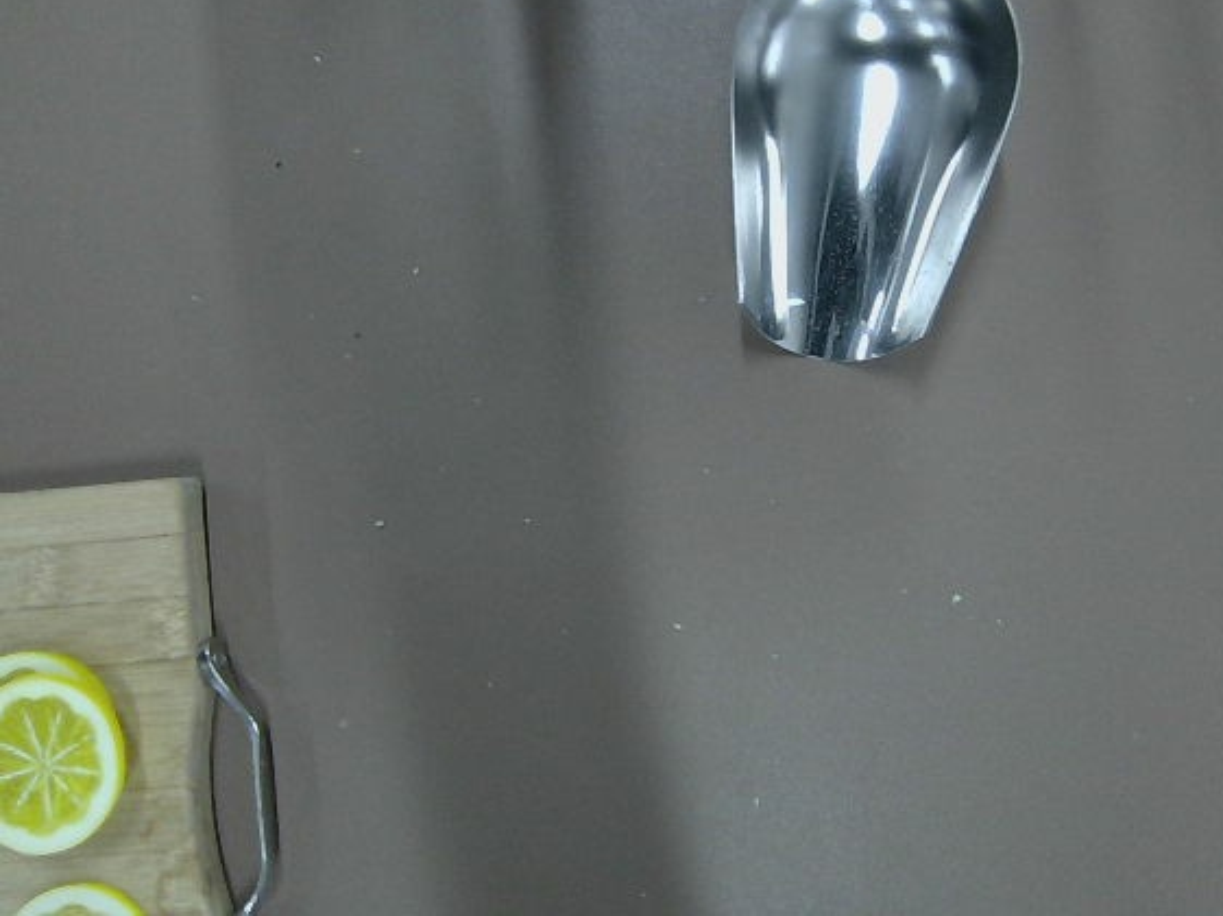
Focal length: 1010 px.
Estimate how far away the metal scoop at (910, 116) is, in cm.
34.5
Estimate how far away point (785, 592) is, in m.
0.374
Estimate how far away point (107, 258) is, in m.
0.389
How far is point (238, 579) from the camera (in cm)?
38.1
